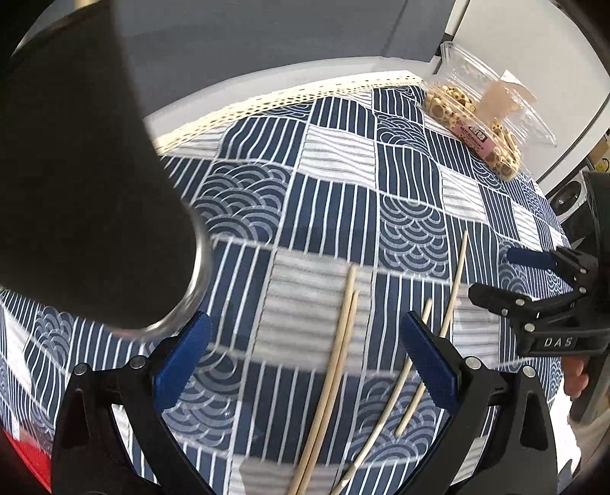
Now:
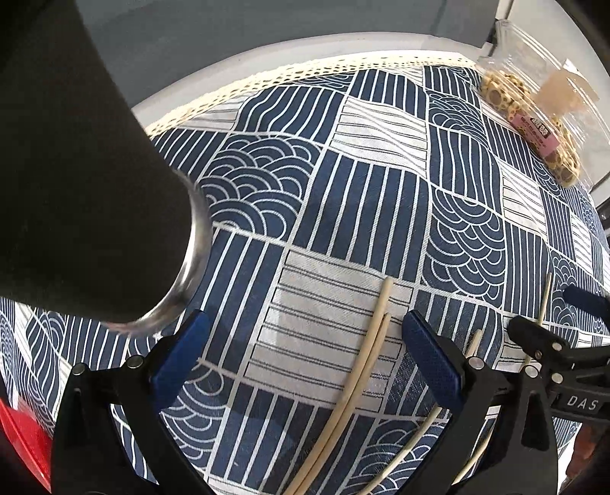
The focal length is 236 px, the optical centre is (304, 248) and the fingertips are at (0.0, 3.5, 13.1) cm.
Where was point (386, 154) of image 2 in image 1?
[342, 173]
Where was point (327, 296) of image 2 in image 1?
[309, 283]
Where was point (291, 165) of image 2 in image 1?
[269, 185]
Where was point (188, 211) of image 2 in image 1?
[193, 237]
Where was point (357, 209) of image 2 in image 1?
[323, 216]
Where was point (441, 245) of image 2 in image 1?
[390, 238]
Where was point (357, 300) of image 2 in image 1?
[331, 284]
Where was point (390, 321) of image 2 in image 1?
[358, 297]
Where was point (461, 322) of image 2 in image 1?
[414, 294]
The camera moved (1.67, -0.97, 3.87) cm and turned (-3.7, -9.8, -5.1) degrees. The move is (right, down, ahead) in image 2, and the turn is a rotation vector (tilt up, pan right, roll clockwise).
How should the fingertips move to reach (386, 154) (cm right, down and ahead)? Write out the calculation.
Same point in image 1: (342, 173)
Lens distortion: too large to triangulate
Estimated depth: about 14.9 cm
Right of the camera: about 5.8 cm
Down from the camera: about -6.6 cm
Offset = (right, down, depth) - fingertips = (5.8, -6.6, 14.9) - (0.0, 3.5, 13.1) = (5.8, -10.1, 1.8) cm
Between the fingers? no
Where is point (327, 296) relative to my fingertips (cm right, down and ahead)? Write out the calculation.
Same point in image 1: (309, 283)
Lens distortion: small
Corrected for the turn = (309, 283) rotated by (3.7, 9.8, 5.1) degrees = (347, 270)
Disparity in y = 270 - 296 = -26 px
Pixels from centre = 270 - 248 = 22 px
Depth = (focal length * move down - pixels from centre * move ahead) / disparity = (236 * (-0.97) - 22 * 3.87) / (-26) = (-228.92 - 85.14) / (-26) = -314.06 / (-26) = 12.1 cm
Right of the camera = (x - centre x) * depth / focal length = (327 - 304) * 12.1 / 236 = 1.2 cm
Down from the camera = (y - centre y) * depth / focal length = (296 - 248) * 12.1 / 236 = 2.5 cm
Offset = (right, down, depth) - fingertips = (1.2, 2.5, 12.1) - (0.0, 3.5, 13.1) = (1.2, -1.0, -1.0) cm
Between the fingers? maybe
